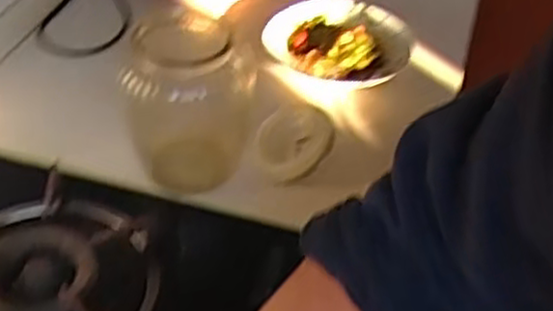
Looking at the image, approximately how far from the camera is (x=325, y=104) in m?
0.94

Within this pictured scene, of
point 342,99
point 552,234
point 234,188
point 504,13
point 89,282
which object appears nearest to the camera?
point 552,234

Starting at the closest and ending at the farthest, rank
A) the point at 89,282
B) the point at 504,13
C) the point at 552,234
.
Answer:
the point at 552,234 < the point at 89,282 < the point at 504,13

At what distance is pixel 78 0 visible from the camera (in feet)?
3.67

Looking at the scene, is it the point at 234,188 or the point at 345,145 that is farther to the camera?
the point at 345,145

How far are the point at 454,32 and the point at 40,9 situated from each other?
2.129 feet

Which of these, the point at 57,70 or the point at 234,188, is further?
the point at 57,70

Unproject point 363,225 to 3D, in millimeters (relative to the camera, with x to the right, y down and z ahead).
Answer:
(50, 40, 431)

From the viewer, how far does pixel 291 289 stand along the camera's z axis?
47.7 cm

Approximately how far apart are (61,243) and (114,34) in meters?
0.40

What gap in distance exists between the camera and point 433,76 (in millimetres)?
1055

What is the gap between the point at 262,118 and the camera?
0.89 meters

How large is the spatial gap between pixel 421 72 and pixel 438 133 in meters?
0.65

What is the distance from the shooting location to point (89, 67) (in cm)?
105.1

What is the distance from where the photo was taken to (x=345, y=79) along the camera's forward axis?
0.99 meters

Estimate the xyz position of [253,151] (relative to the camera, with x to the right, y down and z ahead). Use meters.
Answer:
(-0.027, -0.005, 0.888)

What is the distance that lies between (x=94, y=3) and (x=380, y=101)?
0.44 m

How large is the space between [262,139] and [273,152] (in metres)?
0.02

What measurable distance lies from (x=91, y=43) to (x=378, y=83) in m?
0.40

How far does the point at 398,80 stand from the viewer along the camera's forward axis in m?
1.01

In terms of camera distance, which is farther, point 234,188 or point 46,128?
point 46,128

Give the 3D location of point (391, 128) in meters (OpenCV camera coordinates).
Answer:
(0.158, -0.036, 1.033)

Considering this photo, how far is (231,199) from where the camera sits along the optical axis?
0.84 metres
